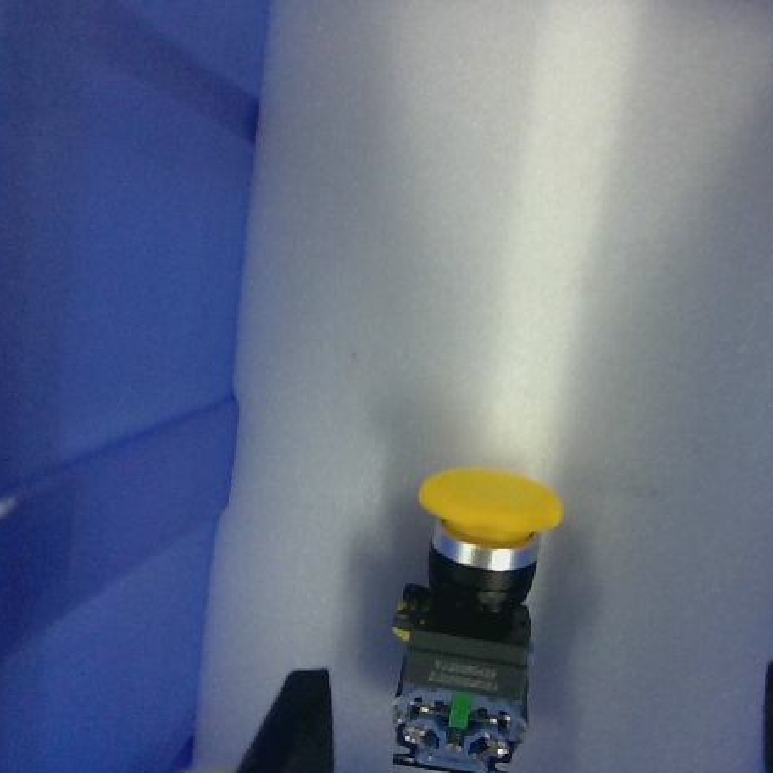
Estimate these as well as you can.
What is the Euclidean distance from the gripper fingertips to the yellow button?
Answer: 0.066 meters
